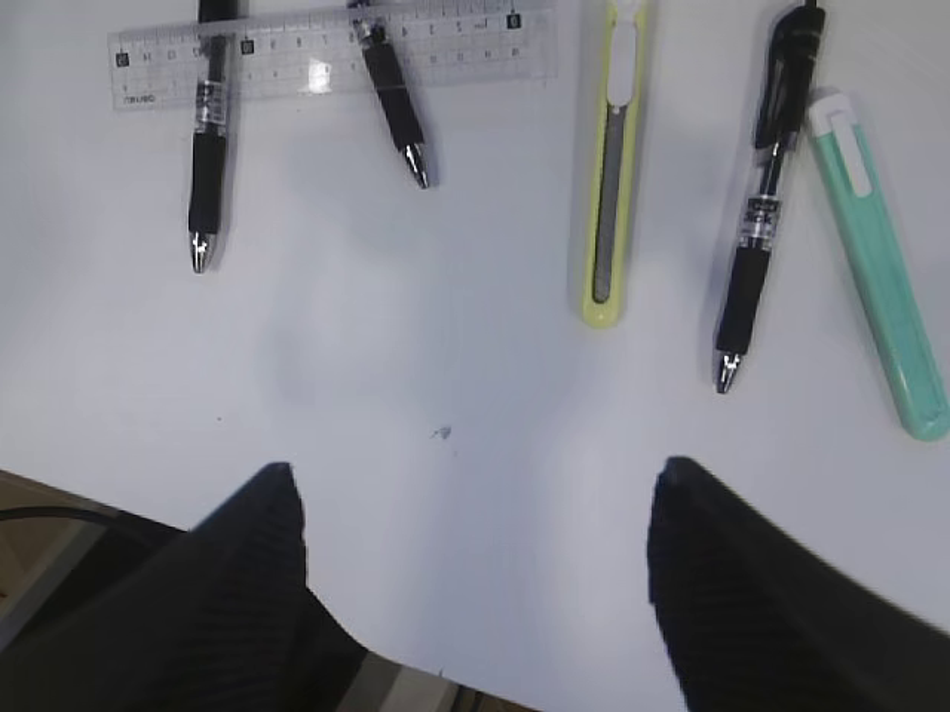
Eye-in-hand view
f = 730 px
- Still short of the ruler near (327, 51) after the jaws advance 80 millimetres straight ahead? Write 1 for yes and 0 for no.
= 1
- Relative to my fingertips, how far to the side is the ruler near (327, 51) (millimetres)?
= left by 49
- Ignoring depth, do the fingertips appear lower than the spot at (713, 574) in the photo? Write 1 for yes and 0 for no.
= 0
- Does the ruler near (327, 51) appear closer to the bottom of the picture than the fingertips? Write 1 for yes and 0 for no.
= 0
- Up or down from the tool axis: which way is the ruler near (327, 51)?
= up
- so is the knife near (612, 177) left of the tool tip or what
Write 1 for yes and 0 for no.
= 0
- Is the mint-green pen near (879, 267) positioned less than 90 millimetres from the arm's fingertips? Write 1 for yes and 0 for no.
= 0
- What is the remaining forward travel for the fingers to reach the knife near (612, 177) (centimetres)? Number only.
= 16.3
